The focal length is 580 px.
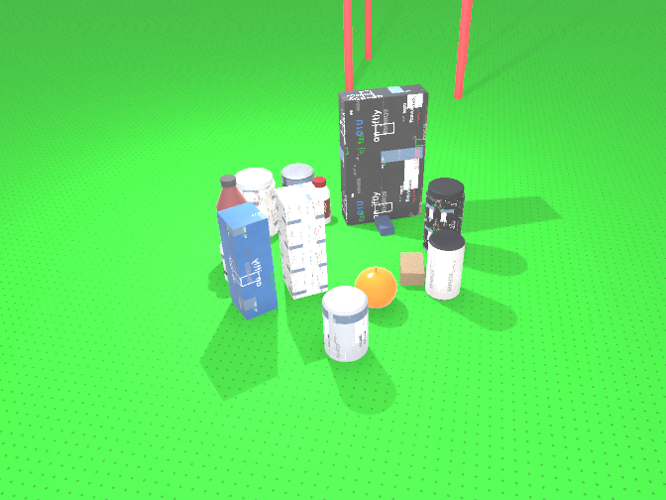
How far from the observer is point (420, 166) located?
1267 mm

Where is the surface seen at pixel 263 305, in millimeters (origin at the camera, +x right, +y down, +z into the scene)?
(-127, 100, 1064)

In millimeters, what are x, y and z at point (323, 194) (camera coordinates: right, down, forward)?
(-21, -122, 1282)

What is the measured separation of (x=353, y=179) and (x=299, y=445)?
60.6 cm

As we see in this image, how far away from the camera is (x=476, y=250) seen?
1218 mm

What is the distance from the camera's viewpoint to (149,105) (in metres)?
1.972

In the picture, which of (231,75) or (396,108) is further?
(231,75)

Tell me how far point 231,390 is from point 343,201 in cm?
54.3

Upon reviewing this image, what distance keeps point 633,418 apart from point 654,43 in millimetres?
2175

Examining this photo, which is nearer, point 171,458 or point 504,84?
point 171,458

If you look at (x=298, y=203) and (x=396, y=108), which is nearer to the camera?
(x=298, y=203)

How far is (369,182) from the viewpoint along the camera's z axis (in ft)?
4.138

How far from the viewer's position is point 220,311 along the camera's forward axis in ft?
3.568

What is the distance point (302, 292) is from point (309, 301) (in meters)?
0.021

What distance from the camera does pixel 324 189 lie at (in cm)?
128.2

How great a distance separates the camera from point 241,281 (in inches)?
39.78

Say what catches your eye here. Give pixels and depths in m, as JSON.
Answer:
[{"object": "can", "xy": [345, 323], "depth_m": 0.913}, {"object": "jar", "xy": [443, 207], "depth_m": 1.128}, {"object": "box", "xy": [248, 259], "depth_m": 0.996}]

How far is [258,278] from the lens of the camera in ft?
3.371
